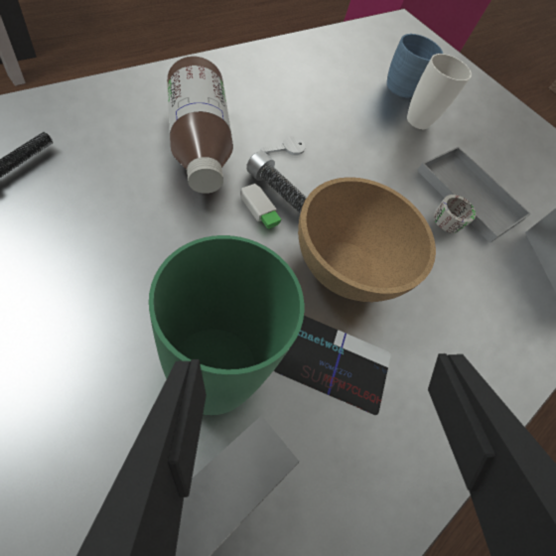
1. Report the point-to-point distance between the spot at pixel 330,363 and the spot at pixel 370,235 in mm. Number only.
127
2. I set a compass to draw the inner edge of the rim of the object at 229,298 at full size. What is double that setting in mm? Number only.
70
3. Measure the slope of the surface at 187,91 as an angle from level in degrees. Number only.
24
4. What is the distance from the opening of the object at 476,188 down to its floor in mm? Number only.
10
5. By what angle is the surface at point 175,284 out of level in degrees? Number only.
89
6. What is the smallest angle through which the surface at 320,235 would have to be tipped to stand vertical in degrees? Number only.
44
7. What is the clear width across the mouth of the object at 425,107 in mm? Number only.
46
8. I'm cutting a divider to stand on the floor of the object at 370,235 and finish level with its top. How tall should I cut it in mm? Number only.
50
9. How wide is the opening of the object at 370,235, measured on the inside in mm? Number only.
103
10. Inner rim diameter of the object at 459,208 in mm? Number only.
28
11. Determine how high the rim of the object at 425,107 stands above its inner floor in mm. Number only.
68
